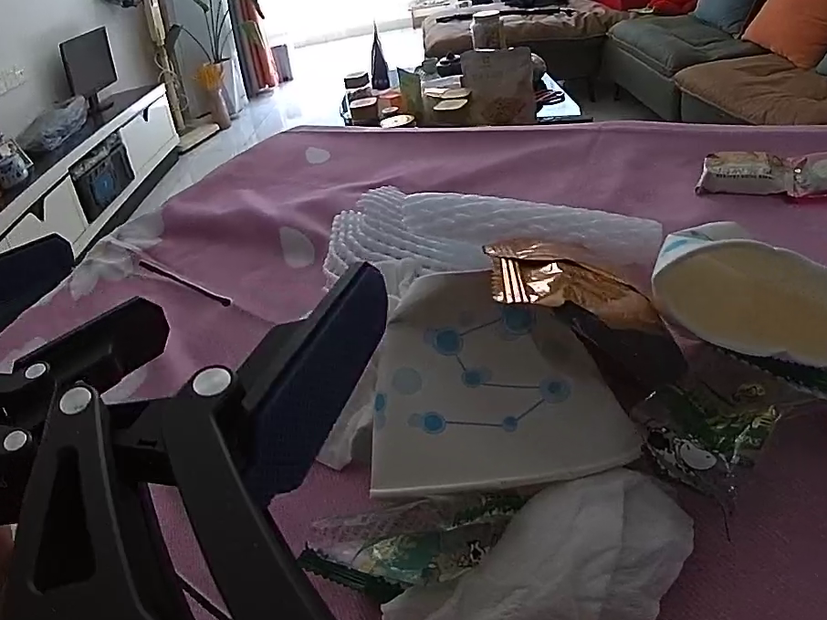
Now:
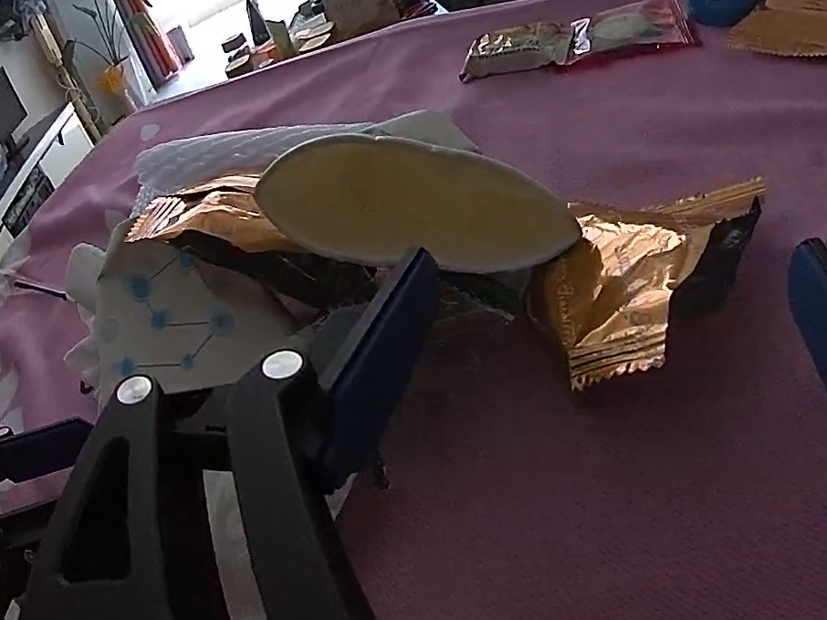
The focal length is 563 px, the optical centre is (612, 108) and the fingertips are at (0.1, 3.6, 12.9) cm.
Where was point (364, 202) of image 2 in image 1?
[754, 303]
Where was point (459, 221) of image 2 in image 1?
[822, 321]
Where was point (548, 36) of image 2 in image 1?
[775, 167]
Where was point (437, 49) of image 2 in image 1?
[657, 157]
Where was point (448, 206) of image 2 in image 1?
[817, 309]
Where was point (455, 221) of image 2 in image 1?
[820, 321]
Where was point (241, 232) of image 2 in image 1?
[608, 309]
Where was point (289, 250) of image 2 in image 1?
[645, 331]
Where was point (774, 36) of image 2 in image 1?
out of view
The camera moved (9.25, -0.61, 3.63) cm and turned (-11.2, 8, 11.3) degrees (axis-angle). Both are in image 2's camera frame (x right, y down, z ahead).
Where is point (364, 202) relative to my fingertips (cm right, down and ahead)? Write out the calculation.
In image 1: (754, 303)
Lens distortion: too large to triangulate
Depth ≈ 13.7 cm
Right of the camera ≈ -6.6 cm
Down from the camera ≈ 2.5 cm
Offset = (right, down, depth) − fingertips = (-6.6, 2.5, 13.7) − (0.1, 3.6, 12.9) = (-6.7, -1.1, 0.8) cm
Between the fingers? no
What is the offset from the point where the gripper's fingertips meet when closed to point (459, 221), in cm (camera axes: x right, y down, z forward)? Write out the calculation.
In image 1: (822, 321)
Lens distortion: too large to triangulate
Depth ≈ 14.5 cm
Right of the camera ≈ -4.1 cm
Down from the camera ≈ 3.0 cm
Offset = (right, down, depth) − fingertips = (-4.1, 3.0, 14.5) − (0.1, 3.6, 12.9) = (-4.2, -0.6, 1.6) cm
Between the fingers? no
